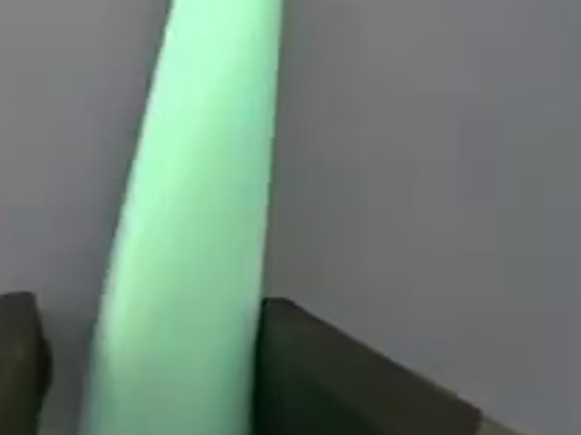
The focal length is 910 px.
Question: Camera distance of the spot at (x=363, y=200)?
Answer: 95mm, roughly.

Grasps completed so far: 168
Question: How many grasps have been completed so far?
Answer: 168 grasps

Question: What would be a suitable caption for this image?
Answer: A pale green object between dark gripper fingers against a grey background.

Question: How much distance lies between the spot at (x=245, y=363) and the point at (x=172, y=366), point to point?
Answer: Close to 7mm.

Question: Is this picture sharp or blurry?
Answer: It is blurry, with soft edges and little fine detail.

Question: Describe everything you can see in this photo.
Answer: A long, smooth, pale green object runs from the top of the frame to the bottom, leaning slightly. Dark gripper fingers sit on either side of it near the bottom edge. Behind them is a plain grey surface.

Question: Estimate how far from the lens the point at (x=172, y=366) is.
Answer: Looks like 87mm.

